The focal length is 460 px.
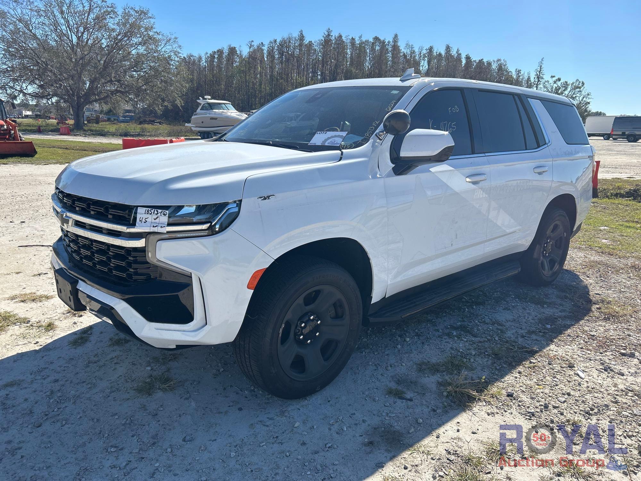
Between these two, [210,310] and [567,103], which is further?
[567,103]

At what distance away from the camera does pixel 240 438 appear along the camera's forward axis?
8.41ft

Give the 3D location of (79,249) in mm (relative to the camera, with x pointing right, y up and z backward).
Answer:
(-1485, -58, -2848)

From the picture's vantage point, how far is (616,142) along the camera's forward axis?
161 ft

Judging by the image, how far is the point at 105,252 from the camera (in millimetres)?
2592

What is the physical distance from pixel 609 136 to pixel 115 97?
52.4 m

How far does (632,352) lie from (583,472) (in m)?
1.74

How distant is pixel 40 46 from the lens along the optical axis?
122ft

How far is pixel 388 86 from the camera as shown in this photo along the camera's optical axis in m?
3.52

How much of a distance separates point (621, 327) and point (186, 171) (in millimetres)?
3995

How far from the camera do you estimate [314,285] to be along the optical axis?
271 centimetres

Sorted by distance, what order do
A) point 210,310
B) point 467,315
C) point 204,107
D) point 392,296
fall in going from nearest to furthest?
point 210,310, point 392,296, point 467,315, point 204,107

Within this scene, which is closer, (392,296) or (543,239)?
(392,296)

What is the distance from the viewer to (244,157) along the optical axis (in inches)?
110

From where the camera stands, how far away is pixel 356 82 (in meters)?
3.84

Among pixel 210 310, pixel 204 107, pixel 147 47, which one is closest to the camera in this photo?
pixel 210 310

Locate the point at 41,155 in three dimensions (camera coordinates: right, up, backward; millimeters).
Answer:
(-9427, 2889, -15648)

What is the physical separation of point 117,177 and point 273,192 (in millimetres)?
860

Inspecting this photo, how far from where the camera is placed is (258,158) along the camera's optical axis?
2754 mm

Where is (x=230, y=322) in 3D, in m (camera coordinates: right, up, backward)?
(-0.47, -0.44, -2.45)

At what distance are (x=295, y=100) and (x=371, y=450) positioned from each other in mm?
2773

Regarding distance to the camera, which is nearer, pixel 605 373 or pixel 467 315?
pixel 605 373

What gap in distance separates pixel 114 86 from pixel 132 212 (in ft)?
143
